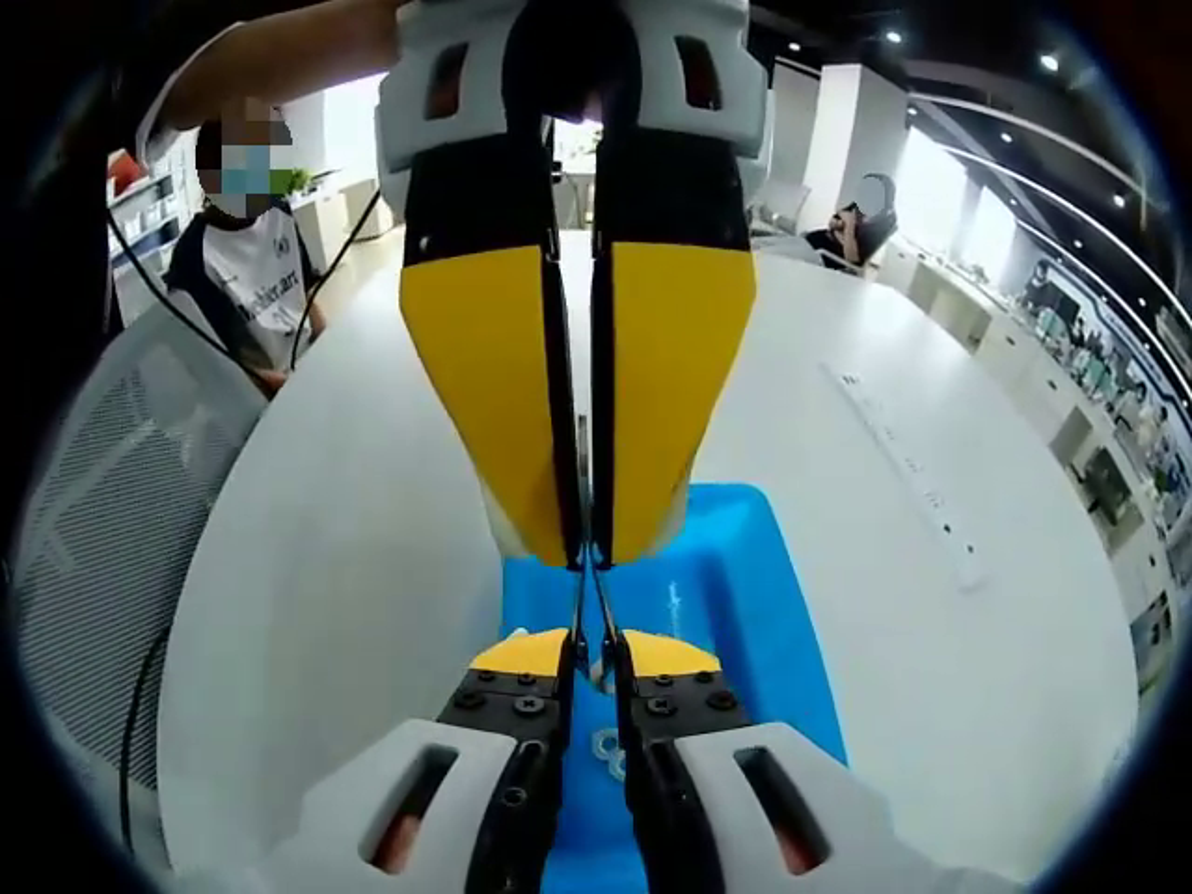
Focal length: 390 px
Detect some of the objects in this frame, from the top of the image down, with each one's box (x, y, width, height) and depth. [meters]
- white cabinet: [343, 179, 52, 61], 2.490 m
- white cabinet: [291, 190, 57, 82], 2.023 m
- white cabinet: [875, 240, 45, 56], 2.005 m
- blue plastic tray: [503, 484, 344, 410], 0.192 m
- metal nut: [592, 728, 28, 34], 0.139 m

